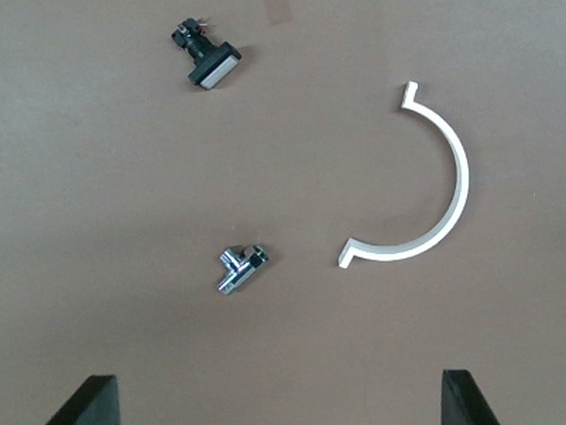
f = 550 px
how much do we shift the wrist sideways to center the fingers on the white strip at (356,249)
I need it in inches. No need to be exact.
Right 2 inches
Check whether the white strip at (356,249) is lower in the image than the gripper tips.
No
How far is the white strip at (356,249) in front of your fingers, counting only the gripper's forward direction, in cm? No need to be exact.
Roughly 37 centimeters
